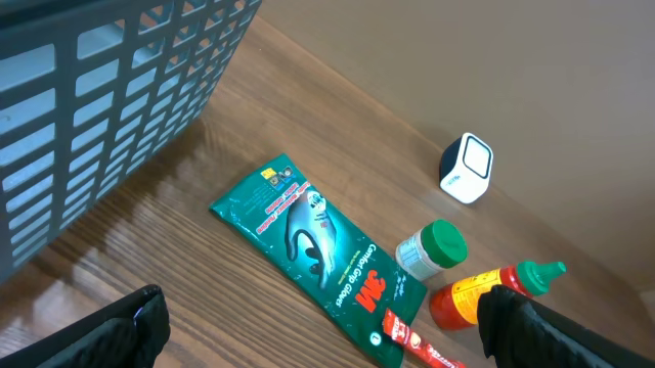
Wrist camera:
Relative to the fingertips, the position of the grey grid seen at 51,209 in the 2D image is higher.
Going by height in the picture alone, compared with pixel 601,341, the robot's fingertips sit higher.
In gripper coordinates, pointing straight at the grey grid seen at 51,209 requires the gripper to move down.
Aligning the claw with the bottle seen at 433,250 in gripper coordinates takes 14 cm to the right and 20 cm down.
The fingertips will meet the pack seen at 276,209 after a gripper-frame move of 7 cm to the left, 14 cm down and 29 cm forward.
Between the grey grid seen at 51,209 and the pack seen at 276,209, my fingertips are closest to the grey grid.
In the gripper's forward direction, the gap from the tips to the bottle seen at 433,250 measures 29 cm.
